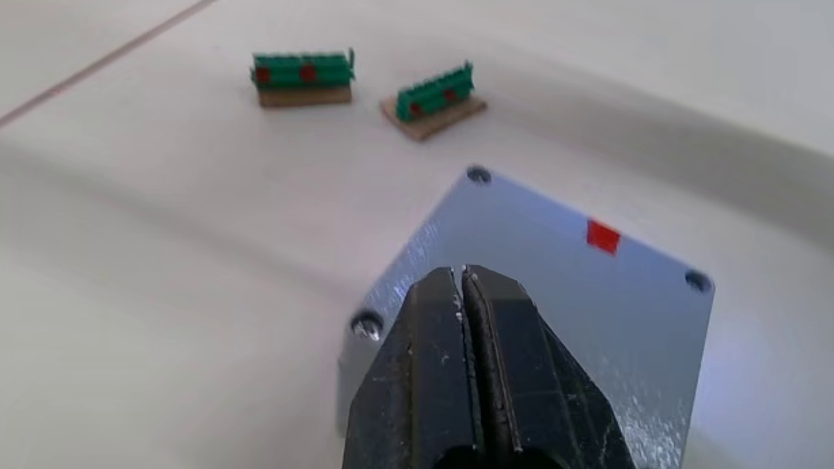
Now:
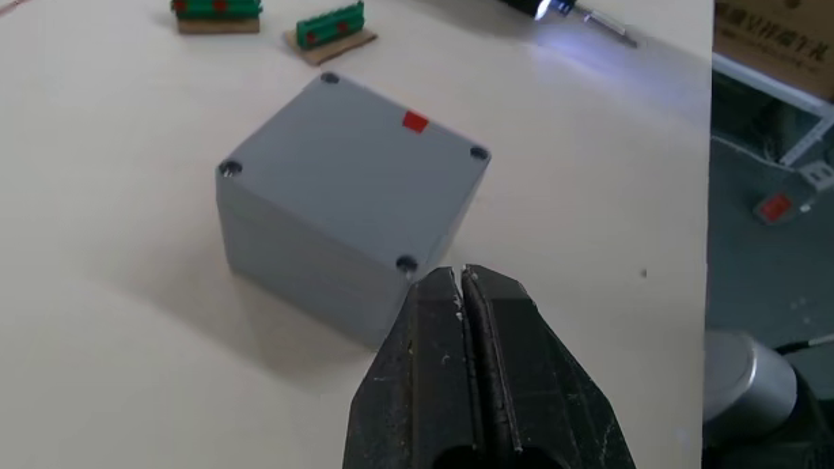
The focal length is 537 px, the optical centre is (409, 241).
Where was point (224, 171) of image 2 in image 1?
[356, 326]
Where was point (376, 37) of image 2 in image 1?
[486, 105]
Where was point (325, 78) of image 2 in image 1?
[472, 174]
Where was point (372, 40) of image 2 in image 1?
[482, 109]
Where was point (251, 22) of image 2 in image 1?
[342, 90]
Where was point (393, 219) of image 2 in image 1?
[611, 401]
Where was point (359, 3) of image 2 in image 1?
[467, 66]
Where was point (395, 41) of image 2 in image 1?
[508, 110]
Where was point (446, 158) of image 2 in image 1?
[655, 290]
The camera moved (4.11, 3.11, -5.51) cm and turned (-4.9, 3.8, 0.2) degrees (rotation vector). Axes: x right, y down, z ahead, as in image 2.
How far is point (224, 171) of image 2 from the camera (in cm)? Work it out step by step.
Same point in image 1: (356, 326)
Lens distortion: small
Without the rotation = (356, 326) rotated by (4.9, -3.8, -0.2) degrees = (321, 280)
Disparity in y = 280 - 171 = 109 px
Pixels from centre = 280 - 241 = 39 px
Depth = (focal length * move down - pixels from centre * move ahead) / disparity = (537 * 3.11 - 39 * (-5.51)) / 109 = (1670.07 - (-214.89)) / 109 = 1884.96 / 109 = 17.3 cm
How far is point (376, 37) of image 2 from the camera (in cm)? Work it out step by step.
Same point in image 1: (486, 105)
Lens distortion: small
Without the rotation = (486, 105) rotated by (4.9, -3.8, -0.2) degrees = (451, 56)
Disparity in x = 451 - 376 = 75 px
Pixels from centre = 451 - 409 = 42 px
Depth = (focal length * move right - pixels from centre * move ahead) / disparity = (537 * 4.11 - 42 * (-5.51)) / 75 = (2207.07 - (-231.42)) / 75 = 2438.49 / 75 = 32.5 cm
